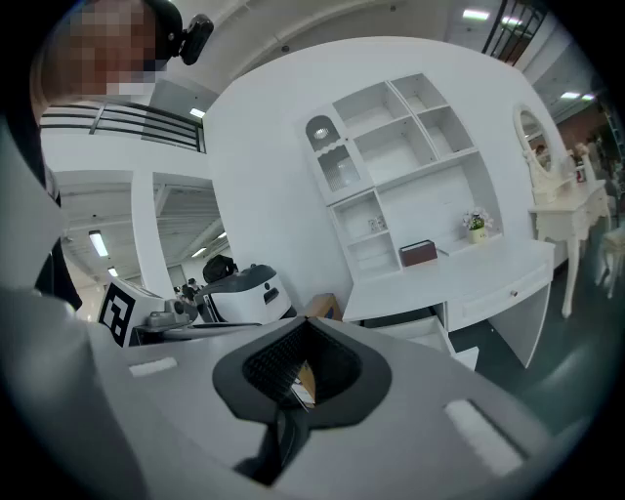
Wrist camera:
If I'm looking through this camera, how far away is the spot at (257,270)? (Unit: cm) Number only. 99.9
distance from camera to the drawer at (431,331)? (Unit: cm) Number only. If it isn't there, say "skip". 45.7
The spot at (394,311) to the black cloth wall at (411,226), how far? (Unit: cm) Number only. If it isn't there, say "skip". skip
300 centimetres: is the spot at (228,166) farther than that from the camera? No
